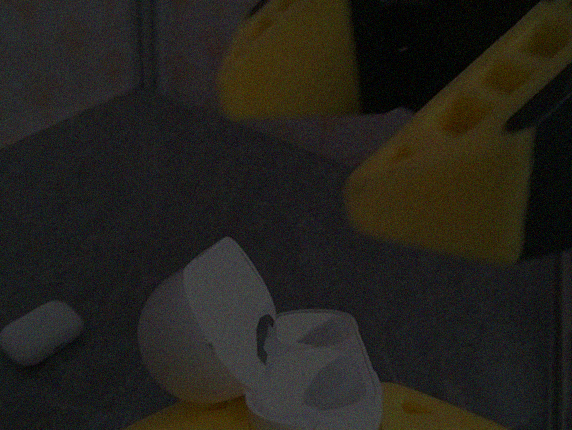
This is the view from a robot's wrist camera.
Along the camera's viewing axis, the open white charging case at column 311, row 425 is 6.4 cm out.
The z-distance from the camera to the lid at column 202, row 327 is 6.5 cm.
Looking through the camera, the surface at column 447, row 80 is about 17.7 cm away.
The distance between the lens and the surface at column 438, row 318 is 50.5 cm.
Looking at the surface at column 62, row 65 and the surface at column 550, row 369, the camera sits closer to the surface at column 550, row 369.
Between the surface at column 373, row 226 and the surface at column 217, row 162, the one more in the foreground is the surface at column 373, row 226.
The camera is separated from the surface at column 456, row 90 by 10.2 cm.
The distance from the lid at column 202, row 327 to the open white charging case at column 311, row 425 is 2.0 cm.
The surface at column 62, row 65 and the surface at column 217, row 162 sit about 27.0 cm from each other.
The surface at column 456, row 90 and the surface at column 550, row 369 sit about 47.2 cm from each other.
